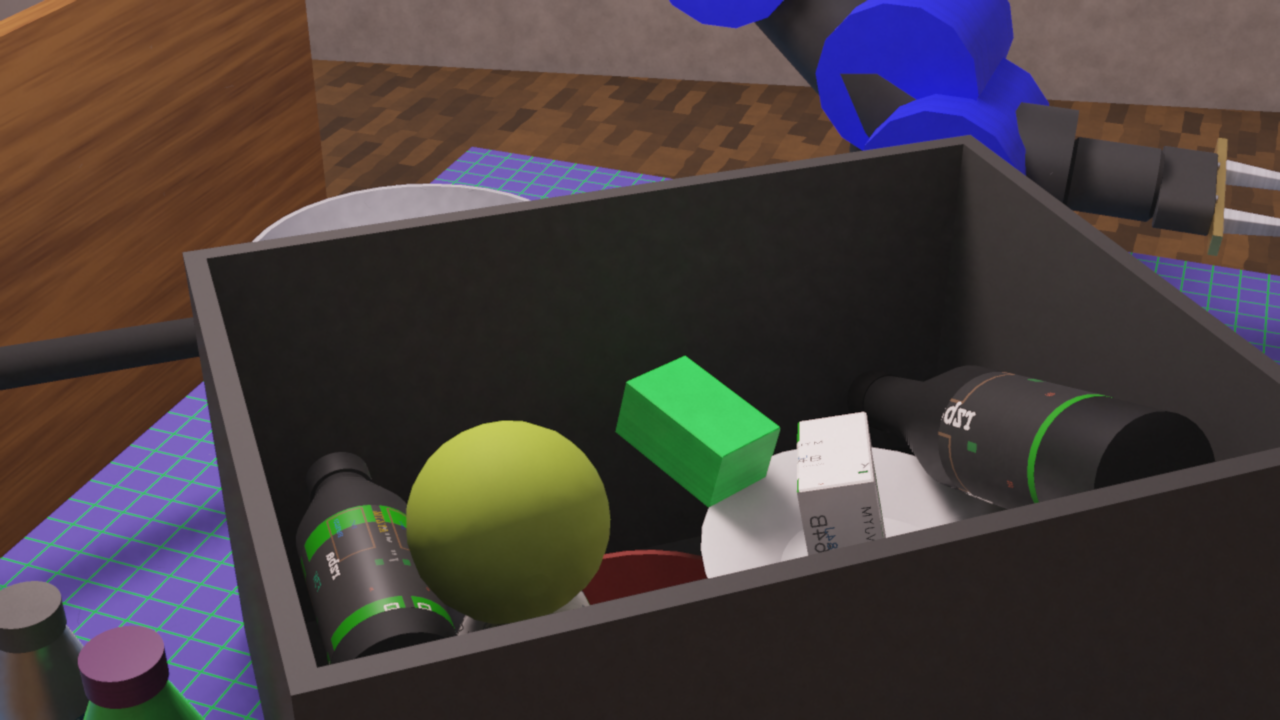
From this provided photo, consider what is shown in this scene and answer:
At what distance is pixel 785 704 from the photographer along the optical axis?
21.46 inches

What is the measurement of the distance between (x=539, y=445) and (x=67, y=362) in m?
0.321

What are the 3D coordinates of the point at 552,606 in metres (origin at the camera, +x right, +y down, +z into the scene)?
(-0.034, 0.096, 0.617)

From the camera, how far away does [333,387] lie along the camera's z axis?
2.494ft

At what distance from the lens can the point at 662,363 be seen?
820 mm

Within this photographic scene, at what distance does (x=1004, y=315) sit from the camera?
0.807m

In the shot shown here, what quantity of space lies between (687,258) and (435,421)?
0.490ft

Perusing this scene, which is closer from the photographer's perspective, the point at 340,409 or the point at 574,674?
the point at 574,674

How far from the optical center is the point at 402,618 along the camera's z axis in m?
0.638

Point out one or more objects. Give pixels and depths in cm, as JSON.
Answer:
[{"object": "block", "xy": [697, 430], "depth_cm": 72.4}]

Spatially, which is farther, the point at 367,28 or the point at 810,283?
the point at 367,28

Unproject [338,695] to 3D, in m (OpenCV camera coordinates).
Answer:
(-0.090, 0.100, 0.475)

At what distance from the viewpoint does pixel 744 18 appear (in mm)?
998

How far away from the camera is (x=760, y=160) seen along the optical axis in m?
3.355

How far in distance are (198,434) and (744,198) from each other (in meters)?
0.397

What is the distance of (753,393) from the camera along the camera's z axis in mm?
850

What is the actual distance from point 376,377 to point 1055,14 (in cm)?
307.6

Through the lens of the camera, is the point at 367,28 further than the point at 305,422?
Yes
